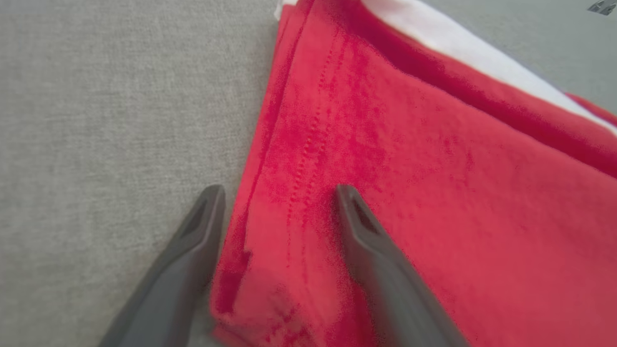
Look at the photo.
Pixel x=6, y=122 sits 0.083 m from the camera.
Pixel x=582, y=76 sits 0.243 m from the camera.
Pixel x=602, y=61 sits 0.280 m from the camera.
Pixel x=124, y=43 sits 0.112 m from the camera.
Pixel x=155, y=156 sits 0.094 m from the camera.
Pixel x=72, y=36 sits 0.106 m from the camera.
